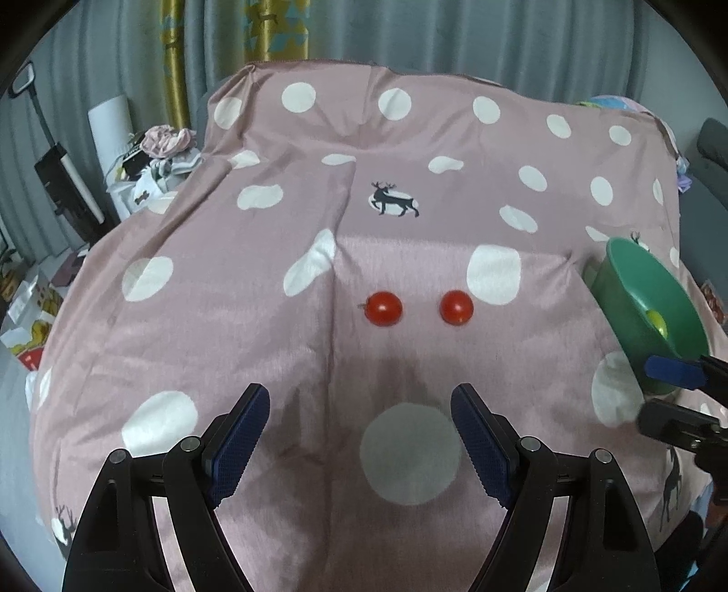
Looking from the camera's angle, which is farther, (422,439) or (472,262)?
(472,262)

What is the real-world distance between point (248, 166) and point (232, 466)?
19.17 inches

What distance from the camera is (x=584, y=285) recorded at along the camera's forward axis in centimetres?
23.4

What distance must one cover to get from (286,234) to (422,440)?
248 mm

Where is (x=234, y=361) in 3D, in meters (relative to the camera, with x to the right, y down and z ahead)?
(-0.097, 0.038, 0.195)

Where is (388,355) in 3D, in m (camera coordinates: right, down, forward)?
(0.020, 0.034, 0.209)

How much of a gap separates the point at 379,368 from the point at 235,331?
0.393 feet

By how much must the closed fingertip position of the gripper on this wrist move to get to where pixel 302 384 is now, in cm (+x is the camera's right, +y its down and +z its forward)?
(-3.5, 0.8, 2.7)

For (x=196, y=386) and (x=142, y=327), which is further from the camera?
(x=142, y=327)

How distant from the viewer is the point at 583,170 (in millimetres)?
429

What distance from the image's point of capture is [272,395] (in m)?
0.157

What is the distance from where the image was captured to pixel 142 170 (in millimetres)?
422

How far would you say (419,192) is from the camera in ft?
1.264

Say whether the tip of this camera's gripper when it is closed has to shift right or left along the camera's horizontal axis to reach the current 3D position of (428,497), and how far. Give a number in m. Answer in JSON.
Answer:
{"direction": "right", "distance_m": 0.041}

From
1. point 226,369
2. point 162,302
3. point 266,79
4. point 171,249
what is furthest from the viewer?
point 266,79

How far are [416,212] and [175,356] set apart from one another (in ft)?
1.028

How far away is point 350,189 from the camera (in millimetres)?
377

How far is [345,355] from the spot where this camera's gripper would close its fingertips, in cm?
7.1

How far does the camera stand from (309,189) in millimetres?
367

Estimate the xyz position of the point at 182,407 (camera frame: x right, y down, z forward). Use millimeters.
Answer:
(-128, 69, 163)

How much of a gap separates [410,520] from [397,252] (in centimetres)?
21.7

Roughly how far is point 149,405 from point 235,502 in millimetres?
107

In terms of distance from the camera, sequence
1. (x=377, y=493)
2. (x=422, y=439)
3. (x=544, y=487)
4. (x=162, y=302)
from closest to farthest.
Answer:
1. (x=544, y=487)
2. (x=377, y=493)
3. (x=422, y=439)
4. (x=162, y=302)

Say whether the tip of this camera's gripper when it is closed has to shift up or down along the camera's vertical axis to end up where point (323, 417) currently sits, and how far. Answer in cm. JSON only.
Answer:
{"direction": "down", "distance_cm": 2.8}

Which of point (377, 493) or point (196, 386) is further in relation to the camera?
point (196, 386)

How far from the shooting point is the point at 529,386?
0.191 metres

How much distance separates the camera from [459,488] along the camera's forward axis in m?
0.144
